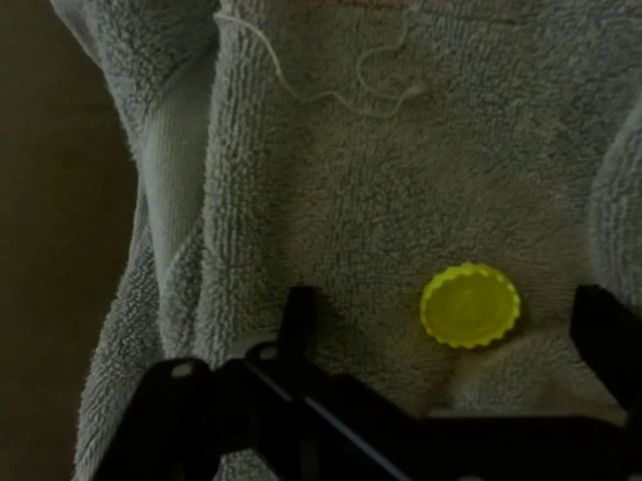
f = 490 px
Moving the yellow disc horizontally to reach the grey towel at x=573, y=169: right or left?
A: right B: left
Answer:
A
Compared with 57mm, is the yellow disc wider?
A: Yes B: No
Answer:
B
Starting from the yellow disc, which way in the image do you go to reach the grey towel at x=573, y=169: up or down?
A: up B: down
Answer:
A
